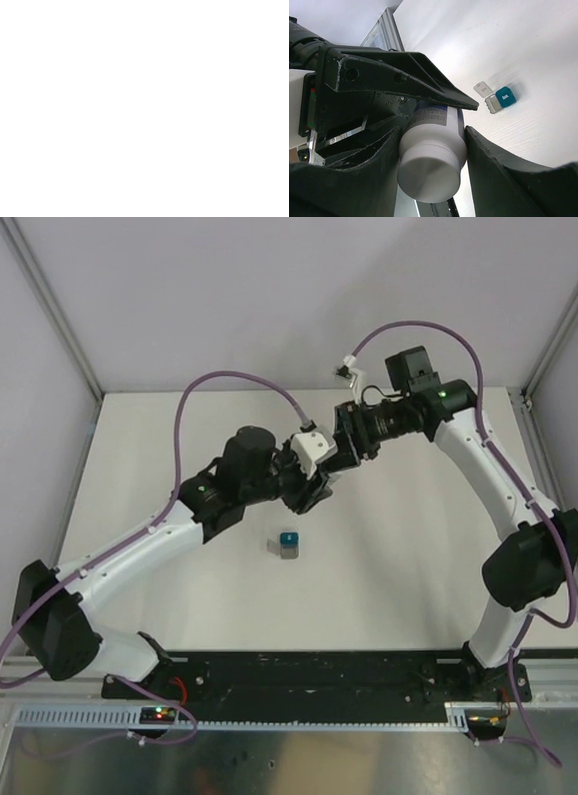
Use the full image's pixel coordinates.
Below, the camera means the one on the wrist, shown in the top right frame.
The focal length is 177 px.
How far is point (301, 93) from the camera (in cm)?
11.3
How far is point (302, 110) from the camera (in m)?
0.117
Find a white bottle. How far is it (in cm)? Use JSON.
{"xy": [431, 154], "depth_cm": 10.0}
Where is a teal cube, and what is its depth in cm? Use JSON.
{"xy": [505, 96], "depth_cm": 36.2}
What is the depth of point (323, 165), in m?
0.125
